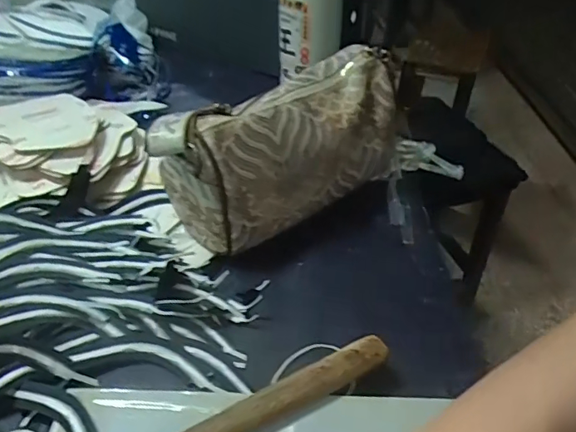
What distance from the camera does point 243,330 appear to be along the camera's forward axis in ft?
1.363

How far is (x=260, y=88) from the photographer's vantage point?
2.657 ft

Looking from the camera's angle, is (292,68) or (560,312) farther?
(560,312)

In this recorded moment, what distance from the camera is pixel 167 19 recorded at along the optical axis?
837mm

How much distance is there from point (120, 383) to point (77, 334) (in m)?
0.052

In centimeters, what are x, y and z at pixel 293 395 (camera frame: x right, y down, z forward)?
(0.4, 12.0, 33.5)

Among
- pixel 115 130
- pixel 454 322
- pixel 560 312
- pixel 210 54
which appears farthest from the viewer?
pixel 560 312

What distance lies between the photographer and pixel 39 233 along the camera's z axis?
431mm

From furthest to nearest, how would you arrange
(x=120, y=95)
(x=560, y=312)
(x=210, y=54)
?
(x=560, y=312) → (x=210, y=54) → (x=120, y=95)

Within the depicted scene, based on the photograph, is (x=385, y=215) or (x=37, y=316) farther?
(x=385, y=215)

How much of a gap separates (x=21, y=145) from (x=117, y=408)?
303mm

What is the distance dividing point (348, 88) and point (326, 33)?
0.619 feet

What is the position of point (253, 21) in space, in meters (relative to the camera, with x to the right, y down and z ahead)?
(-0.050, -0.280, 0.717)

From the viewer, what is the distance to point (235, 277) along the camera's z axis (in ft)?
1.496

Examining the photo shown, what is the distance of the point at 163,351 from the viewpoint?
1.278ft

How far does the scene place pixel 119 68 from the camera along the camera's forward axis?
2.288ft

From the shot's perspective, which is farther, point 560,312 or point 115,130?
point 560,312

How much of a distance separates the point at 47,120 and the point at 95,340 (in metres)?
0.280

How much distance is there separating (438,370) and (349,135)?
22.3 centimetres

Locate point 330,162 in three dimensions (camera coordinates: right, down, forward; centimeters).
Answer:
(4.0, -5.0, 47.0)

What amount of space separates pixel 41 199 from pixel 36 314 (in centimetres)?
12.8

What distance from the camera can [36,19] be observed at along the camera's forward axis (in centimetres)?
70.5

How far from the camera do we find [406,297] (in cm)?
45.0
